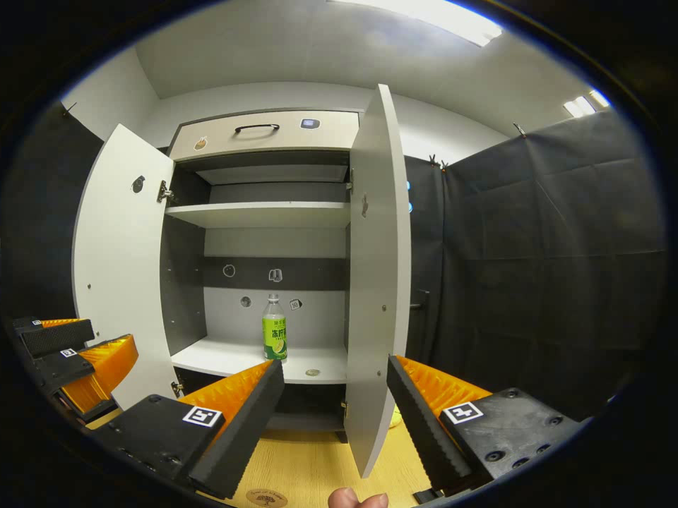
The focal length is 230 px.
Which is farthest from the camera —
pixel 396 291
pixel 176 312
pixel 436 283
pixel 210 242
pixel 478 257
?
pixel 436 283

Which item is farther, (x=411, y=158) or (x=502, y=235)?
(x=411, y=158)

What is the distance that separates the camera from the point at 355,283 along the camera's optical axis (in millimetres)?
434

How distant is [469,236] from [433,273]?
12.54 inches

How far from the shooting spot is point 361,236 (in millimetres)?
398

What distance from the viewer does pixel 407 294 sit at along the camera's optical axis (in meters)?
0.229

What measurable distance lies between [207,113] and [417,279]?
1929 millimetres

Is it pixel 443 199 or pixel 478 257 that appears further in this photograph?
pixel 443 199

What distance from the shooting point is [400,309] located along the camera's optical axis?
227 millimetres

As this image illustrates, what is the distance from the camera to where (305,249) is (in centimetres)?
80.0

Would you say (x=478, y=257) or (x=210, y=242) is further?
(x=478, y=257)

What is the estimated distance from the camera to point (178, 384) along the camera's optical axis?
15.60 inches

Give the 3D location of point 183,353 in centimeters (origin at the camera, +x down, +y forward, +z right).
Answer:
(32.4, 48.2, -44.6)

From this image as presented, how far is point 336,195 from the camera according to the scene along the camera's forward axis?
0.808 meters

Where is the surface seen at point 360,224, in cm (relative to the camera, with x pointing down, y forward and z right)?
(-6.0, 40.1, 3.9)

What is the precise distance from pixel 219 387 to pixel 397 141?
1.037 feet

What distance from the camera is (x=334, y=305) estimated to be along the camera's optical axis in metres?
0.805

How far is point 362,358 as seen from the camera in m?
0.344

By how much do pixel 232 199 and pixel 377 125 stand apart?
63.6 cm

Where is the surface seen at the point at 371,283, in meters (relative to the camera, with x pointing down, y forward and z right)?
(0.049, 0.321, 0.048)

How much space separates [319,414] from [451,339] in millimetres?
852

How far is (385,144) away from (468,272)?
1027 mm

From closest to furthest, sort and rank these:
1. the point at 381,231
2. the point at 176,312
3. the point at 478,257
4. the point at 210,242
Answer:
the point at 381,231 → the point at 176,312 → the point at 210,242 → the point at 478,257
